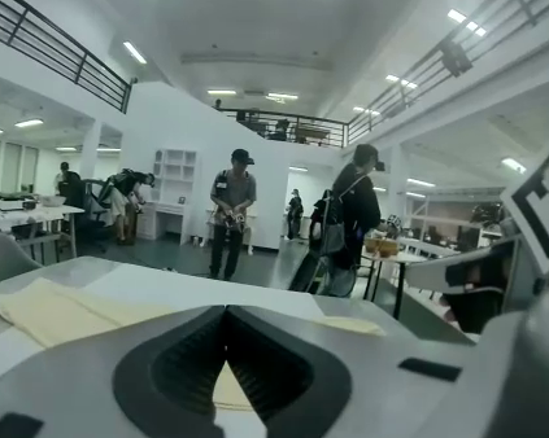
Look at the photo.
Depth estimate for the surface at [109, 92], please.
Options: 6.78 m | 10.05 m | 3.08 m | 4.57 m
3.08 m

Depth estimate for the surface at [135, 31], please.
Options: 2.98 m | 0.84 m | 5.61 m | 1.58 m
2.98 m

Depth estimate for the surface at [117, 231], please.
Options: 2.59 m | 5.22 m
2.59 m

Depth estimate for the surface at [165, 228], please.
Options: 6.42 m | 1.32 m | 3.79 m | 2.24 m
3.79 m

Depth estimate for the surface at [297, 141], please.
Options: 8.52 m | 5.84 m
5.84 m

